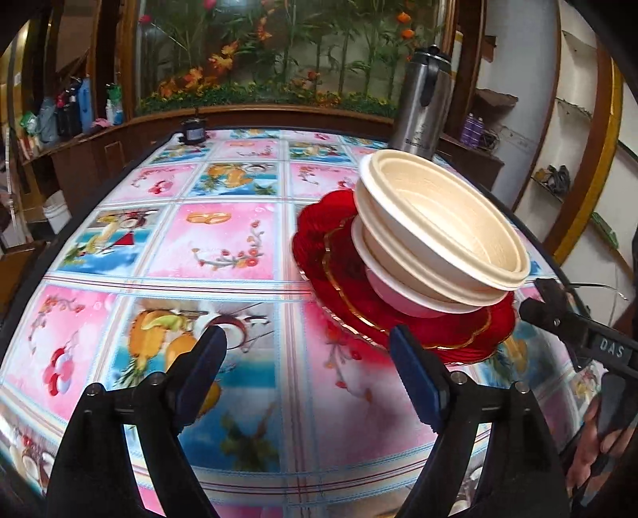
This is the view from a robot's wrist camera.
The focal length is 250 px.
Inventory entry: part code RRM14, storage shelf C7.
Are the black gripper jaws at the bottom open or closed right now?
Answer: They are open.
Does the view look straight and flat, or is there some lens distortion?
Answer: Strong wide-angle, fisheye-like distortion.
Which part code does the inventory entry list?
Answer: The part code listed is RRM14.
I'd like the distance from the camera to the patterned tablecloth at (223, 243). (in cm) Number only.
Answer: 23.8
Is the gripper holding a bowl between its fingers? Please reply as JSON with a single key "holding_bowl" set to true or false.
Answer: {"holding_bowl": false}
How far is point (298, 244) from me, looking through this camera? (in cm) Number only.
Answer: 18.0
